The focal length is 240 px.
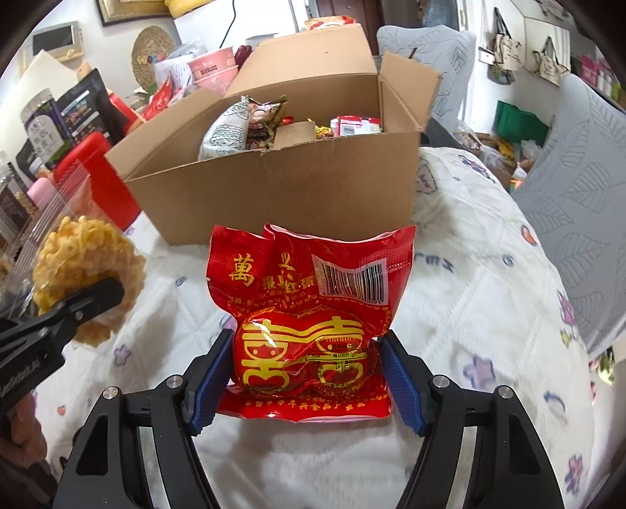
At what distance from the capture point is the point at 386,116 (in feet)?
0.789

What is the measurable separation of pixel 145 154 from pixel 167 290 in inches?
5.33

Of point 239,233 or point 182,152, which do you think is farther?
point 182,152

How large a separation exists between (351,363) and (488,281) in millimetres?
119

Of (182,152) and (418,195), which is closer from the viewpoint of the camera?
(418,195)

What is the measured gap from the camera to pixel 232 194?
15.1 cm

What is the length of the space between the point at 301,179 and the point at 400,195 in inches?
2.47

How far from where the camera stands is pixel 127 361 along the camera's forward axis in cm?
15.0

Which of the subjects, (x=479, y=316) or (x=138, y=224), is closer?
(x=479, y=316)

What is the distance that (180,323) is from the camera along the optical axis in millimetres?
165

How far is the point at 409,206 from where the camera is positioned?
0.146 metres

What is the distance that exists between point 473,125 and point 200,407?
7.116 ft

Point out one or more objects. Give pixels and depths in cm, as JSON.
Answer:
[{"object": "white quilted cloth", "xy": [489, 313], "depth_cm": 12.1}, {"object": "red snack packet", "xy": [309, 321], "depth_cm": 9.7}]

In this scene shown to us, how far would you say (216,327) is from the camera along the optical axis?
6.22 inches

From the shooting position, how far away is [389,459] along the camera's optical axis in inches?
3.56

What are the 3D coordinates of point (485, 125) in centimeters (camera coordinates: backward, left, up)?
(-128.5, -142.3, 113.7)

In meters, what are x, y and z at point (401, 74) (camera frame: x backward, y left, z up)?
(-0.142, -0.077, 0.161)

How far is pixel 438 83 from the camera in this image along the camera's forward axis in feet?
0.279
